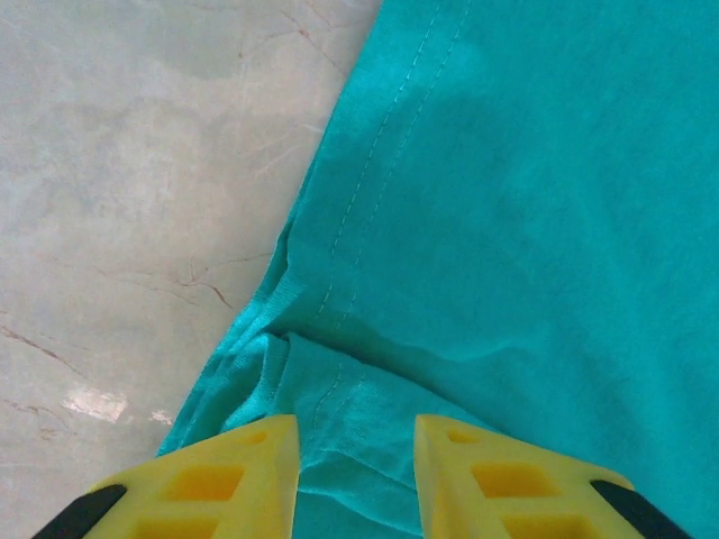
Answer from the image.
Query: In the actual world, pixel 597,311 is how far from pixel 502,318? Reply in plain English.
Result: approx 1.1 inches
Query: Pixel 356,490 vs pixel 324,84, which is nearer the lens? Reply in plain English.
Result: It's pixel 324,84.
Query: How far does pixel 356,490 sit from pixel 443,390? Reply in plain English.
Result: Roughly 1.5 inches in a straight line.
Query: Tell me the distance from the viewpoint to pixel 597,311. Reply in plain English.
Result: Its depth is about 4.8 inches.
Query: how far pixel 324,84 from pixel 675,184
Reply in plain English.
Result: About 3.8 inches.
Query: Depth to pixel 158,414, please. Reply in plain English.
Result: About 4.3 inches.
